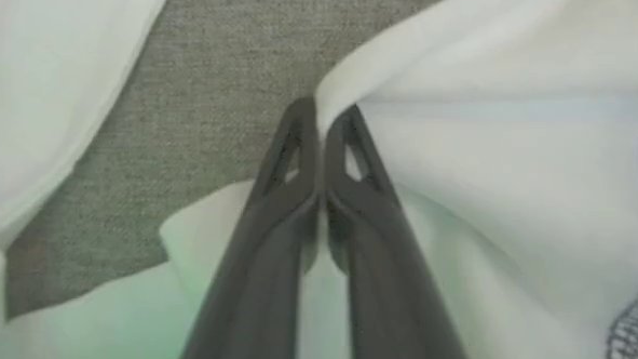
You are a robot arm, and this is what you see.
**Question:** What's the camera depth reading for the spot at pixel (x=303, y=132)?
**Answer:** 0.100 m

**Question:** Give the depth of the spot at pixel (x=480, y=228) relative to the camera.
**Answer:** 0.115 m

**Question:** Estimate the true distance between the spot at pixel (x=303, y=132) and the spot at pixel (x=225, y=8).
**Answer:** 0.037 m

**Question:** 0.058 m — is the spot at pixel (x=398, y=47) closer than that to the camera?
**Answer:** Nope

